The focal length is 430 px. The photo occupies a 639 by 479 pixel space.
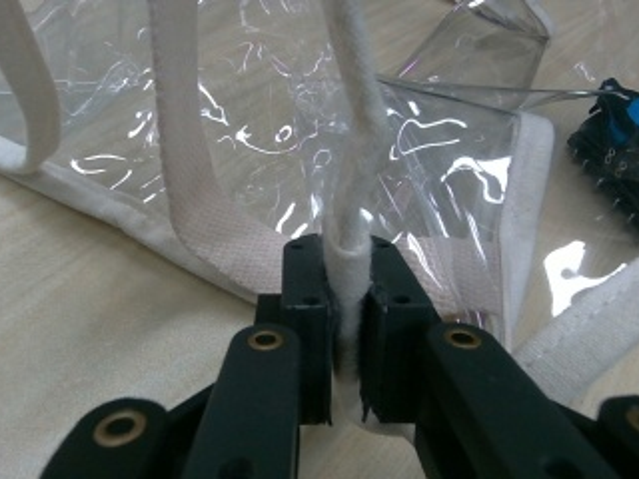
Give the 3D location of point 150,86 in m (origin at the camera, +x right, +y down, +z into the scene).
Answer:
(-0.067, -0.061, 0.169)

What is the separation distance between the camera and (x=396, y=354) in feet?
0.245

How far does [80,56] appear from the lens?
0.551 ft

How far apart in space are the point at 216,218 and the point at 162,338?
0.117 feet

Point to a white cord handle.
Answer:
[348,150]

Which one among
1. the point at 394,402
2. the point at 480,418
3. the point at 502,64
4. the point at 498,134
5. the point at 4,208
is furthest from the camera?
the point at 502,64

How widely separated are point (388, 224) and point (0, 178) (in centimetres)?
12.7

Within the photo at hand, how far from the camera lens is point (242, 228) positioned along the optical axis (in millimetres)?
120

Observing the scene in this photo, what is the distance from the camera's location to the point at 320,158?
167 mm

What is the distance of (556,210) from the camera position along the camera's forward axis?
0.184 m

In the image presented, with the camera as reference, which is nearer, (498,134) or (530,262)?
(530,262)

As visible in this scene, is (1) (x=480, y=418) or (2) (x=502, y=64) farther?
(2) (x=502, y=64)

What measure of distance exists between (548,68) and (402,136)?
13.2cm

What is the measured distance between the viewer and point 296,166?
0.163m

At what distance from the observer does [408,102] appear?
0.656ft

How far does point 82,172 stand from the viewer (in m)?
0.138

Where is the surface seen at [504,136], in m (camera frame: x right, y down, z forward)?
(0.084, -0.047, 0.201)

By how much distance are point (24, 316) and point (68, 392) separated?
25mm
